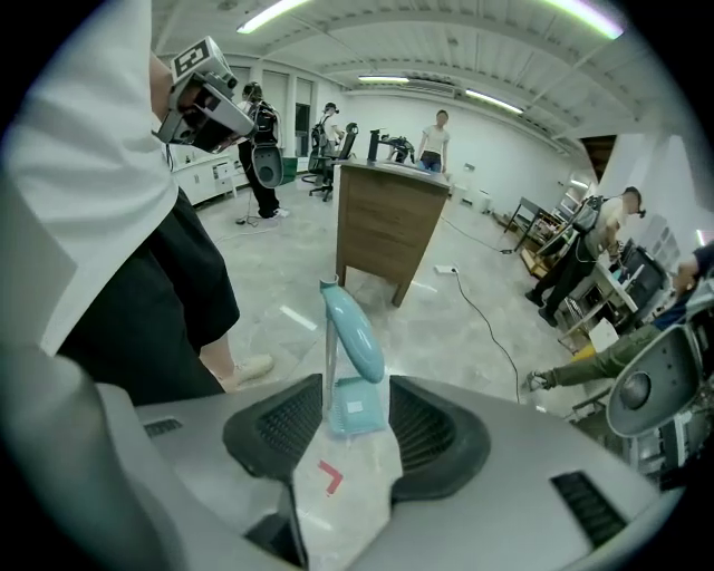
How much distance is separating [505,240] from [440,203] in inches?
116.70

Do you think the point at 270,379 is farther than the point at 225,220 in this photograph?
No

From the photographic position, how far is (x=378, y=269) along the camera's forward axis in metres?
0.930

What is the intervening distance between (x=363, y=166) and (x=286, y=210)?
5.708 feet

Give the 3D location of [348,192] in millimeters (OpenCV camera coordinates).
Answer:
(-39, -447, 693)

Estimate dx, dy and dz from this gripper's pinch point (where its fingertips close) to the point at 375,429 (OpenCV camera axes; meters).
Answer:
(0.082, 0.523, 0.474)

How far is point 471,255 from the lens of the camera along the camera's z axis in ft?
5.528

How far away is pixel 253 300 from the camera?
0.970 metres

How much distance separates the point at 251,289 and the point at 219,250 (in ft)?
2.355

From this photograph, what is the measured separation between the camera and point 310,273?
1194 mm

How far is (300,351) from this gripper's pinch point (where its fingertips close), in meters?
0.784

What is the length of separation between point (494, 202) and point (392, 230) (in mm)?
4500

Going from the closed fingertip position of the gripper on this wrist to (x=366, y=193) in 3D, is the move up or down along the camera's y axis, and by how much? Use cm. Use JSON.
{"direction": "up", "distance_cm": 47.9}

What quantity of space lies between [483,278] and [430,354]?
1116 millimetres

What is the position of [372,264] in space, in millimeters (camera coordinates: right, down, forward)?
(82, -148, 928)

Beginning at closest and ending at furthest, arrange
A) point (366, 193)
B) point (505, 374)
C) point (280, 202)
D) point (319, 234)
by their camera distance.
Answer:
1. point (366, 193)
2. point (505, 374)
3. point (319, 234)
4. point (280, 202)

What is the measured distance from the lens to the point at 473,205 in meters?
3.395

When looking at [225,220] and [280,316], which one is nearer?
[280,316]

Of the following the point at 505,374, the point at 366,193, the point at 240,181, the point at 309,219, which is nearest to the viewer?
the point at 366,193

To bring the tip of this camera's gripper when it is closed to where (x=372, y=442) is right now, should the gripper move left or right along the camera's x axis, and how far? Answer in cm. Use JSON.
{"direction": "right", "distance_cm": 6.7}

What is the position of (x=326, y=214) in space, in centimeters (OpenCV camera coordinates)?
(-37.9, -94.0, 193.1)

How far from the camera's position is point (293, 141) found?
2.834 meters

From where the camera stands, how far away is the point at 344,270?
1.044 metres

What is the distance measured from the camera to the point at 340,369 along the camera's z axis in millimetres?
756

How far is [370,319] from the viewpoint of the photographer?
38.67 inches

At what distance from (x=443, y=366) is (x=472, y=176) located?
4538 mm

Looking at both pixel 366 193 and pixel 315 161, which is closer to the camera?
pixel 366 193
